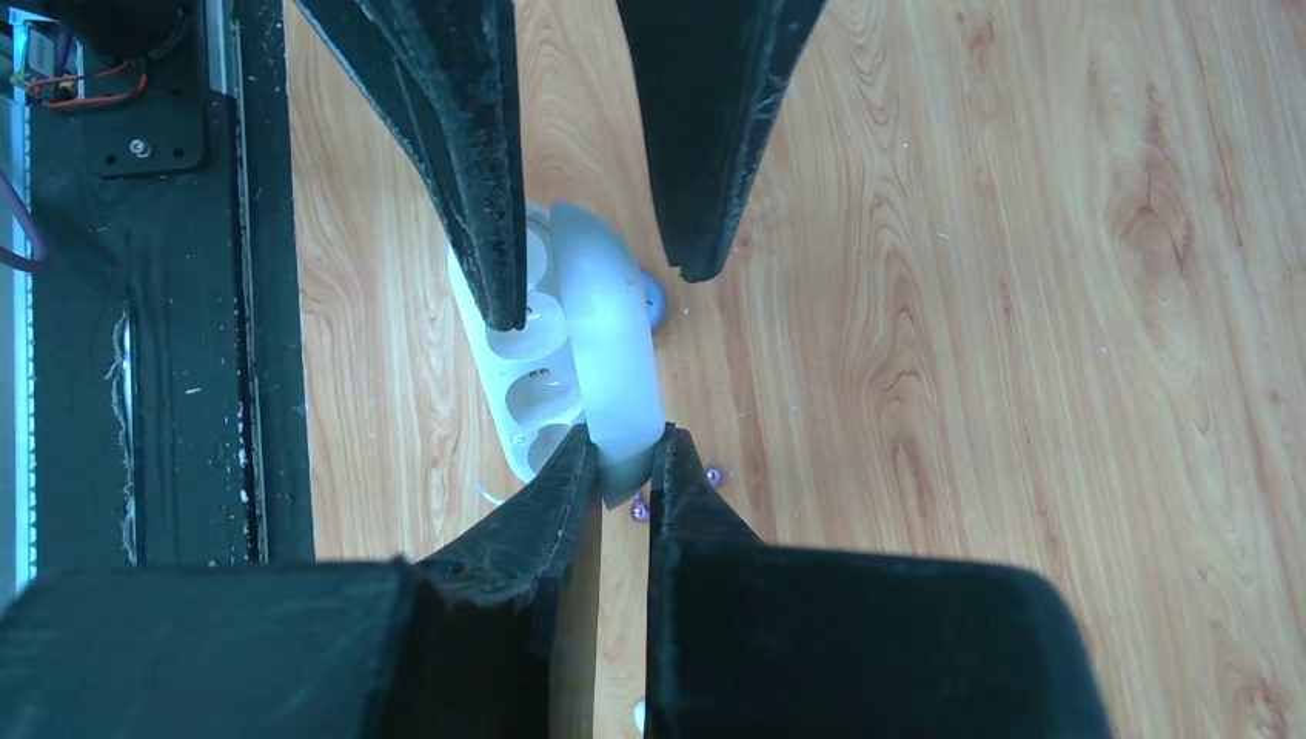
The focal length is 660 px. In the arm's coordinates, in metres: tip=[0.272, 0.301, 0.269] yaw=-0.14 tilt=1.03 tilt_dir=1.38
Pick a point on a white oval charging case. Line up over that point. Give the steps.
White oval charging case: pixel (541, 357)
Going straight down, the gripper lands at: (605, 459)
Offset right in the picture ≈ -0.018 m
Offset up in the picture ≈ 0.018 m
Picture right, in the arm's axes = (cos(yaw), sin(yaw)) = (cos(-0.14), sin(-0.14)) = (0.990, -0.140)
Picture up, in the arm's axes = (-sin(yaw), cos(yaw)) = (0.140, 0.990)
Move = offset right * picture right + offset up * picture up = -0.018 * (0.990, -0.140) + 0.018 * (0.140, 0.990) = (-0.015, 0.020) m
New position = tip + move = (0.272, 0.301) + (-0.015, 0.020) = (0.257, 0.321) m
Distance to move = sqrt((-0.015)^2 + 0.020^2) = 0.025 m
Lined up before the move (within 0.02 m)? 0.025 >= 0.02, so no
